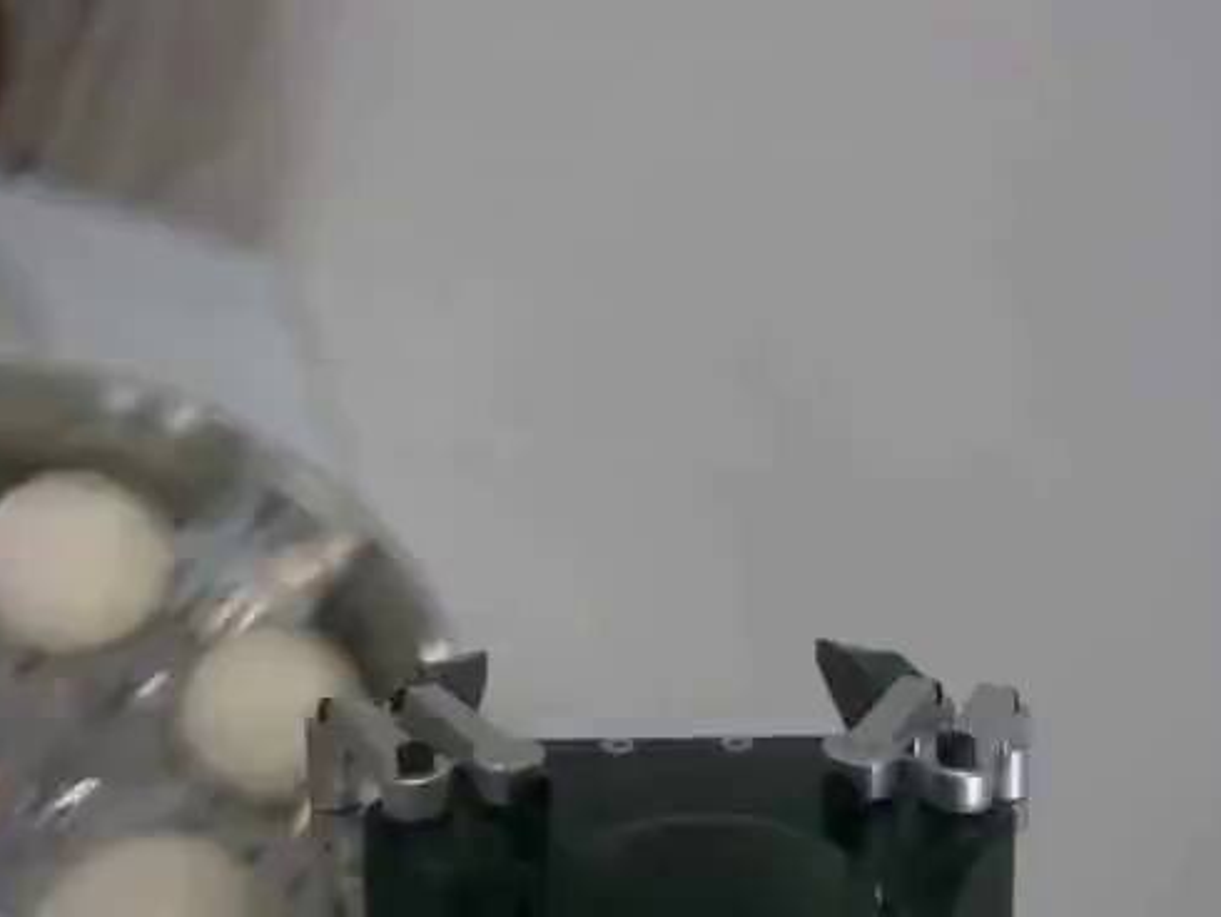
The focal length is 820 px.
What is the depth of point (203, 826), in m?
0.328
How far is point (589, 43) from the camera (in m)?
0.579
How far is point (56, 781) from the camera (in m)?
0.302
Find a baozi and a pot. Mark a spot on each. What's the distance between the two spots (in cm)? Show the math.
Baozi: at (63, 559), depth ≈ 32.1 cm
Pot: at (350, 561), depth ≈ 39.5 cm
Difference in the image plane ≈ 9.2 cm
Depth difference = 39.5 − 32.1 = 7.4 cm
Distance = √(difference in the image plane² + depth difference²) = √(9.2² + 7.4²) = 11.8 cm
